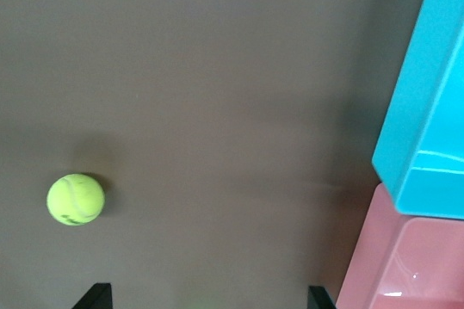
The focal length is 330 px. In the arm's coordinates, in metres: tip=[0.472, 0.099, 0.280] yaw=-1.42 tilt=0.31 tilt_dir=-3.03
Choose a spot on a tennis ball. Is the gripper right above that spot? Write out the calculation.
Tennis ball: pixel (76, 195)
Where the gripper would land: (225, 127)
Offset right in the picture ≈ -0.178 m
Offset up in the picture ≈ -0.066 m
Picture right, in the arm's axes = (cos(yaw), sin(yaw)) = (cos(-1.42), sin(-1.42)) = (0.150, -0.989)
Picture up, in the arm's axes = (-sin(yaw), cos(yaw)) = (0.989, 0.150)
Move = offset right × picture right + offset up × picture up = -0.178 × (0.150, -0.989) + (-0.066) × (0.989, 0.150) = (-0.092, 0.166) m
New position = tip + move = (0.472, 0.099) + (-0.092, 0.166) = (0.380, 0.265) m
Length of the move = √((-0.092)² + 0.166²) = 0.190 m
Lined up (within 0.02 m)? 0.190 ≥ 0.02, so no
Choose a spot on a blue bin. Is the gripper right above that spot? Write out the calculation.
Blue bin: pixel (440, 161)
Where the gripper would land: (225, 127)
Offset right in the picture ≈ 0.284 m
Offset up in the picture ≈ -0.048 m
Picture right, in the arm's axes = (cos(yaw), sin(yaw)) = (cos(-1.42), sin(-1.42)) = (0.150, -0.989)
Picture up, in the arm's axes = (-sin(yaw), cos(yaw)) = (0.989, 0.150)
Move = offset right × picture right + offset up × picture up = 0.284 × (0.150, -0.989) + (-0.048) × (0.989, 0.150) = (-0.005, -0.288) m
New position = tip + move = (0.472, 0.099) + (-0.005, -0.288) = (0.467, -0.189) m
Length of the move = √((-0.005)² + (-0.288)²) = 0.288 m
Lined up (within 0.02 m)? 0.288 ≥ 0.02, so no
